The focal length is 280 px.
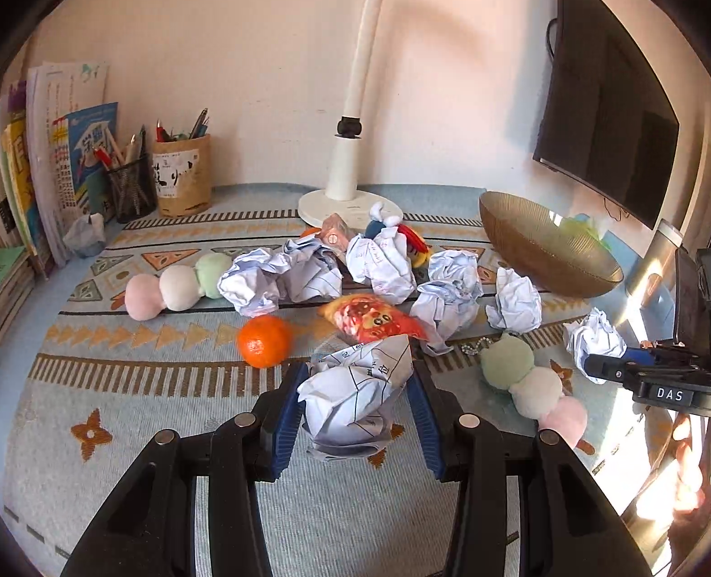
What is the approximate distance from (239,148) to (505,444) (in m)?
0.496

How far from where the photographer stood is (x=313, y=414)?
8.6cm

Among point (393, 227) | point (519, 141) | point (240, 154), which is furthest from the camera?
point (519, 141)

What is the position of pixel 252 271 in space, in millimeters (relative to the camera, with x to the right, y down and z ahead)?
(-70, -11, 179)

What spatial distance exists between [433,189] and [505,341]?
0.397m

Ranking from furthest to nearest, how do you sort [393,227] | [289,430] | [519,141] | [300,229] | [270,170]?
1. [519,141]
2. [270,170]
3. [300,229]
4. [393,227]
5. [289,430]

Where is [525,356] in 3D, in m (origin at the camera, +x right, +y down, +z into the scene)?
(0.136, 0.053, 0.189)

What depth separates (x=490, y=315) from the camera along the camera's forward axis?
0.259 metres

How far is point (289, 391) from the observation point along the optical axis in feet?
0.288

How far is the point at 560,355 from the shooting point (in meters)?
0.232

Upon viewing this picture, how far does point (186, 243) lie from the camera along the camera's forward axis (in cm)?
30.1

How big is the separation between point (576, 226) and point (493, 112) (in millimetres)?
278

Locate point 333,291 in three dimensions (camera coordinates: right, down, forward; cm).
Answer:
(-1.8, 0.2, 23.8)

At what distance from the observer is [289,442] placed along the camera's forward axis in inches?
3.00

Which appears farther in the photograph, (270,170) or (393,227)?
(270,170)

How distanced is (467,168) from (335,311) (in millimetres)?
462

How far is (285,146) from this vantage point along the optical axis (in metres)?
0.415

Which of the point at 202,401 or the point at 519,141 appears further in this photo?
the point at 519,141

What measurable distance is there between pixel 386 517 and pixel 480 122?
0.610 metres

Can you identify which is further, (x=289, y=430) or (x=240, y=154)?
(x=240, y=154)

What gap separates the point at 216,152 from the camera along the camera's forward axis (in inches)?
15.25

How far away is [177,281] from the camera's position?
8.07 inches

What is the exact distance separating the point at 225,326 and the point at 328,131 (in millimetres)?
364
